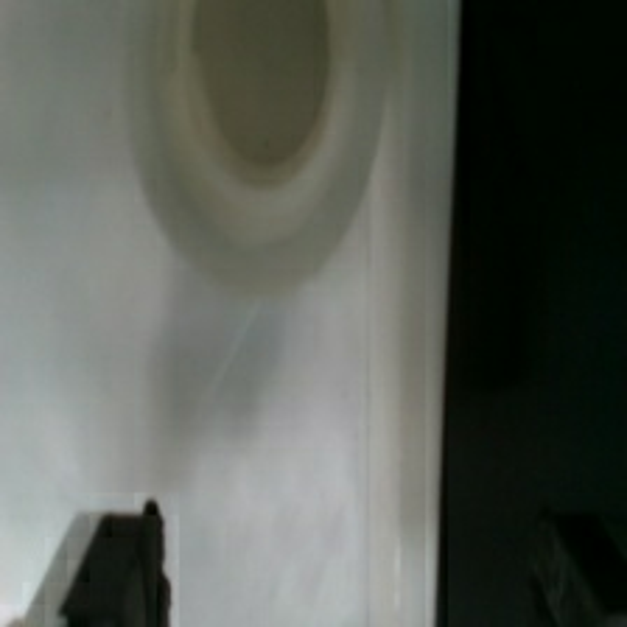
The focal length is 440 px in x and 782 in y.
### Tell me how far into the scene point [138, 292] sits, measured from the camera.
Somewhere near 10.5 cm.

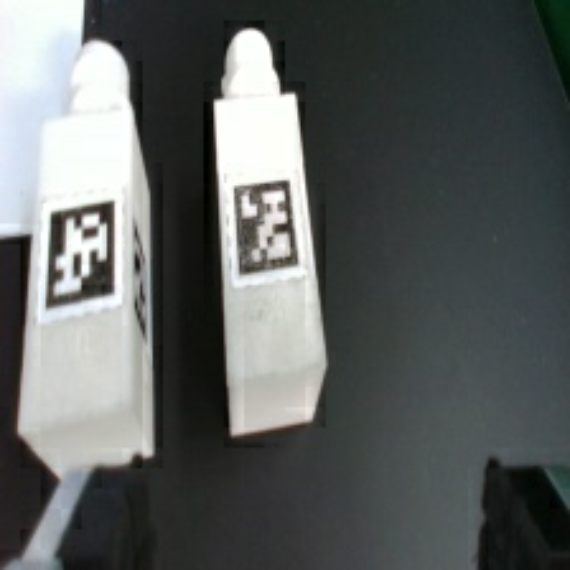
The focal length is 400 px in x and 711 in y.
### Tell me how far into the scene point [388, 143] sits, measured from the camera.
Somewhere near 18.7 cm.

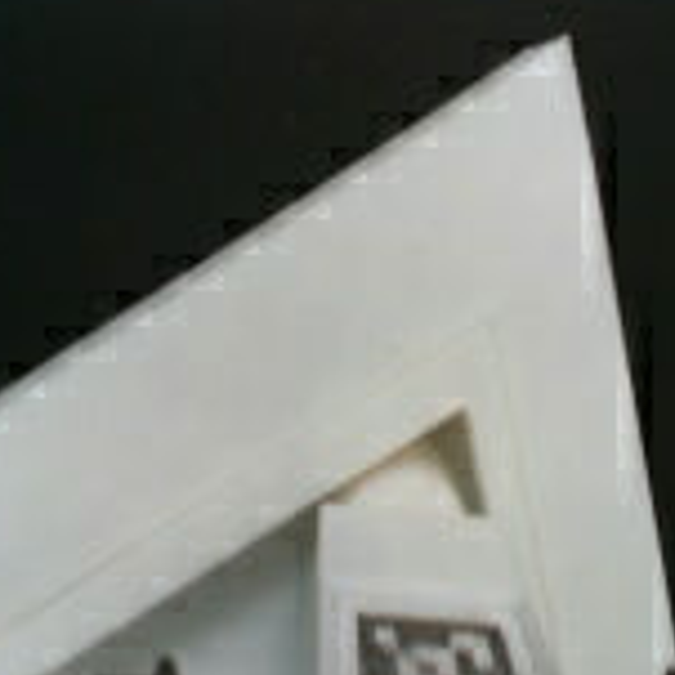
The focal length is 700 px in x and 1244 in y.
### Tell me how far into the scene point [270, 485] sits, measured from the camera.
Somewhere near 11.9 cm.

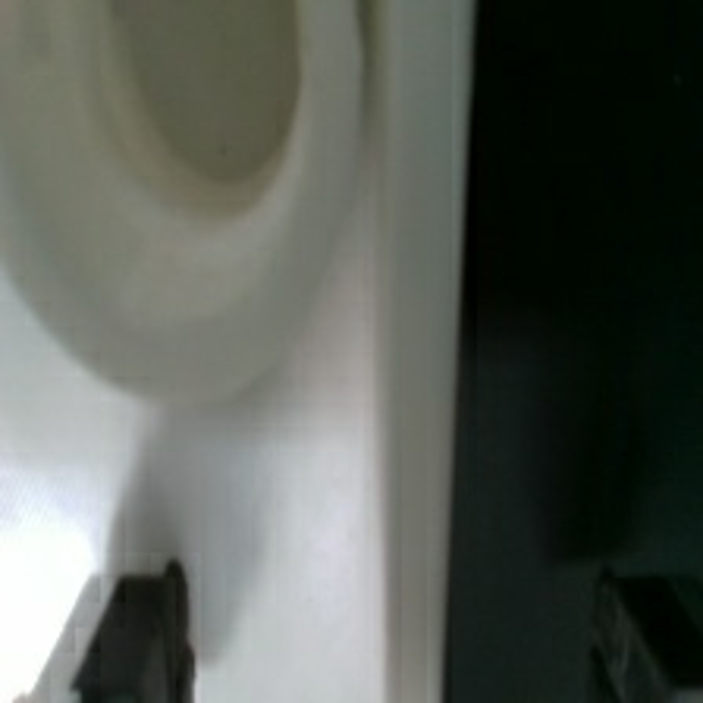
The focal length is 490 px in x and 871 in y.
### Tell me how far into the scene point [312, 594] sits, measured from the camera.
Somewhere near 10.3 cm.

